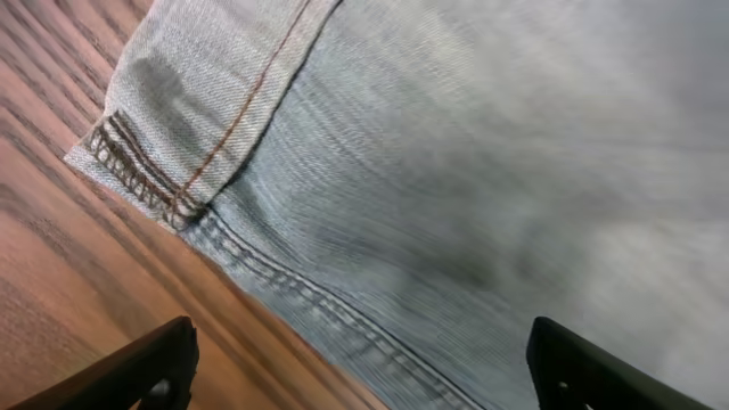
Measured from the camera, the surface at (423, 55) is 91 mm away.
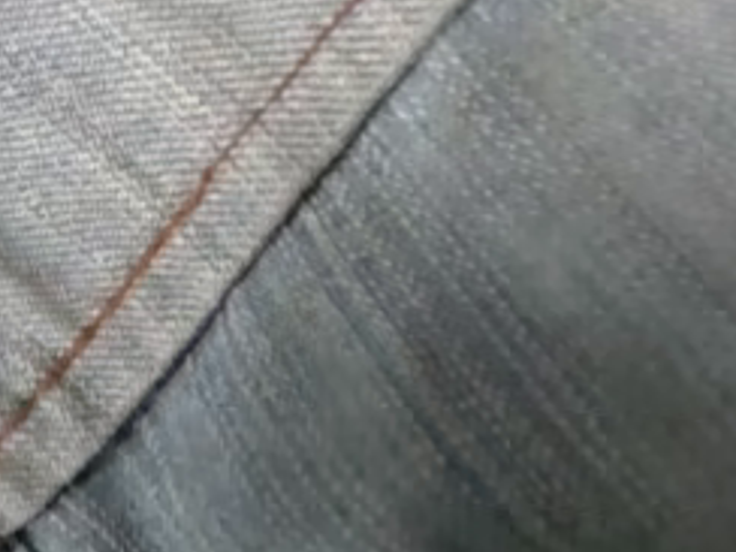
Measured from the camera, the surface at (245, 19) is 78 mm away.
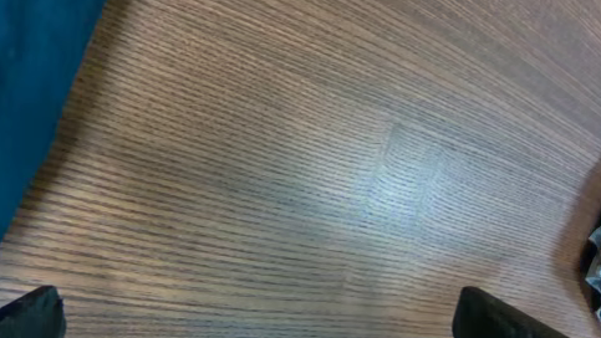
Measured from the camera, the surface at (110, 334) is 133 mm away.
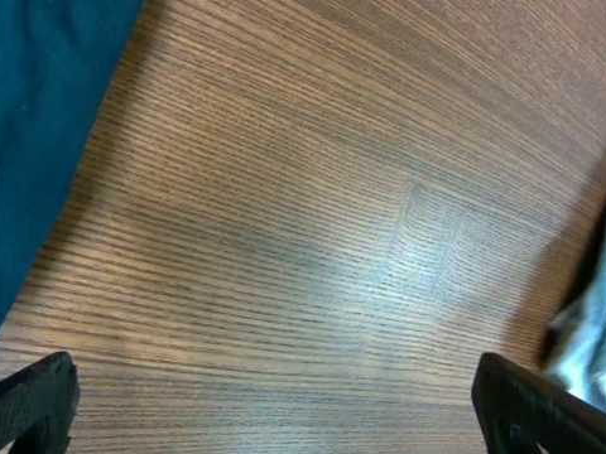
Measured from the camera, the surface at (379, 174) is 178 mm away.
